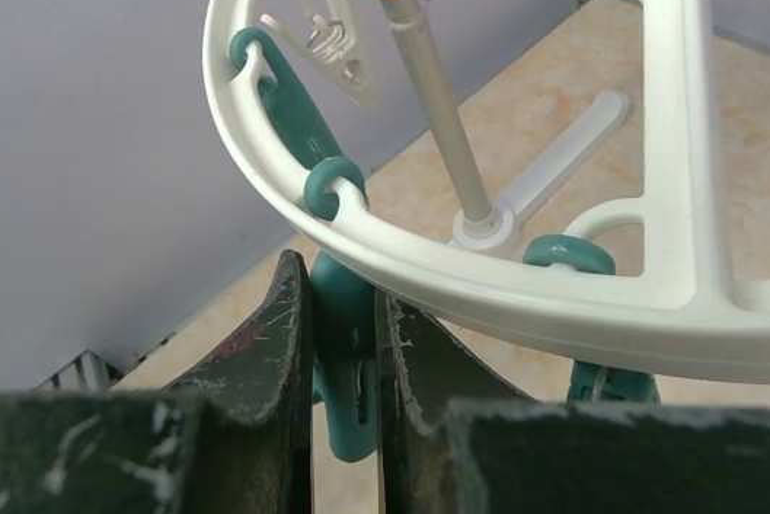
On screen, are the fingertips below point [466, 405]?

nope

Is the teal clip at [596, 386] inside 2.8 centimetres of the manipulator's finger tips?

nope

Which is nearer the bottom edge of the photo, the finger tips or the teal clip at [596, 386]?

the teal clip at [596, 386]

